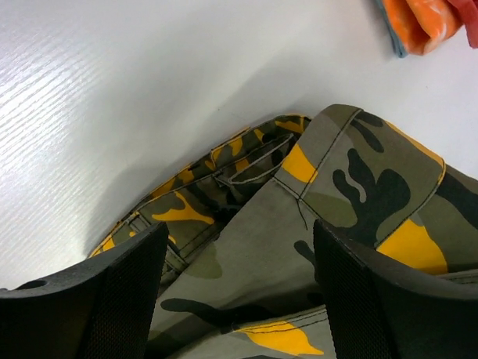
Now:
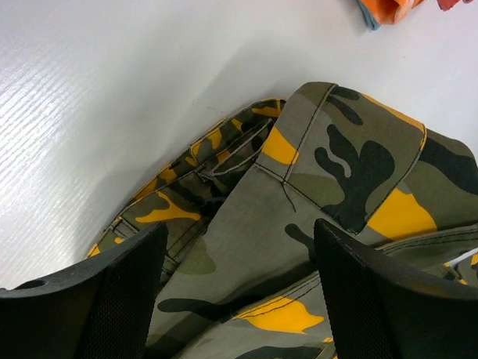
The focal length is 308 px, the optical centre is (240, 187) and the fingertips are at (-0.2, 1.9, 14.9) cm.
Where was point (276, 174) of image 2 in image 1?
[292, 190]
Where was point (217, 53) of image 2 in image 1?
[247, 63]
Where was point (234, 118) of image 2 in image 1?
[257, 128]
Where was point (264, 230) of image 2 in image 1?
[274, 243]
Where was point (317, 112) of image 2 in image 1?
[340, 135]
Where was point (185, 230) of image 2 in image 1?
[199, 232]
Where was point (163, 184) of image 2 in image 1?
[180, 184]
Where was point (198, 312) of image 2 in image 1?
[199, 314]
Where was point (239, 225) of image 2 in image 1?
[250, 235]
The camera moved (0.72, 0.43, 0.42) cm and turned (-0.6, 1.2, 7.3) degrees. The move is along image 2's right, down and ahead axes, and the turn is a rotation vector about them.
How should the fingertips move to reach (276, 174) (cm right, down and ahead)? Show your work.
Same point in image 1: (292, 190)
Lens distortion: small
Corrected for the turn = (292, 190) rotated by (0.6, -1.2, -7.3) degrees = (285, 181)
Shift in x = 285 - 276 = 9 px, too small to triangulate
Estimated depth ≈ 19.5 cm
Right of the camera = (x - centre x) * depth / focal length = (276 - 240) * 19.5 / 308 = 2.3 cm
Down from the camera = (y - centre y) * depth / focal length = (174 - 187) * 19.5 / 308 = -0.8 cm
From the fingertips = (right, down, depth) - fingertips = (2.3, -0.8, 19.5) - (-0.2, 1.9, 14.9) = (2.5, -2.7, 4.6) cm
Between the fingers? no
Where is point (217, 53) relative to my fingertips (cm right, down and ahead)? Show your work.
Same point in image 1: (247, 63)
Lens distortion: small
Corrected for the turn = (247, 63) rotated by (0.6, -1.2, -7.3) degrees = (224, 60)
Shift in x = 224 - 217 = 7 px, too small to triangulate
Estimated depth ≈ 25.5 cm
Right of the camera = (x - centre x) * depth / focal length = (217 - 240) * 25.5 / 308 = -1.9 cm
Down from the camera = (y - centre y) * depth / focal length = (53 - 187) * 25.5 / 308 = -11.1 cm
From the fingertips = (right, down, depth) - fingertips = (-1.9, -11.1, 25.5) - (-0.2, 1.9, 14.9) = (-1.7, -13.0, 10.6) cm
Between the fingers? no
